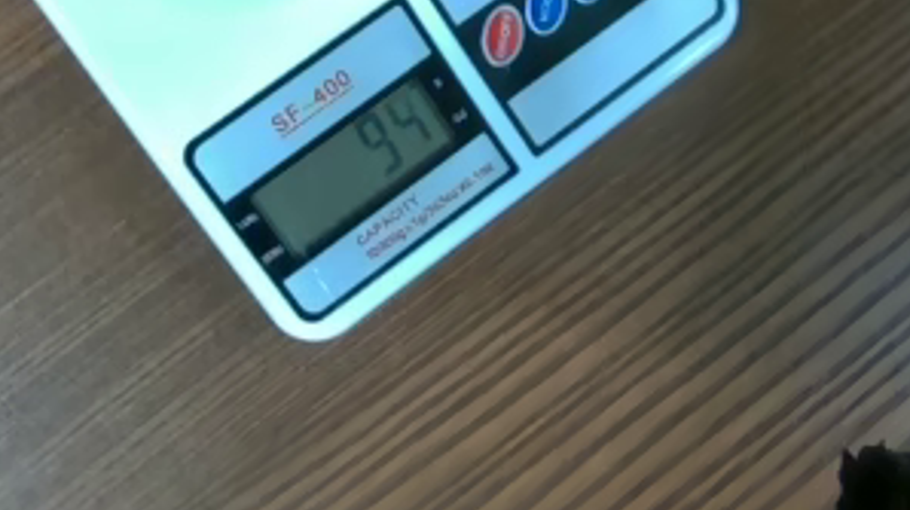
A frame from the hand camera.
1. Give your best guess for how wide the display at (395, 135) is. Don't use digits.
two centimetres
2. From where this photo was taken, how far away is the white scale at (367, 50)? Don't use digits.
twenty-five centimetres
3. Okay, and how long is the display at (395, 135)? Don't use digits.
five centimetres
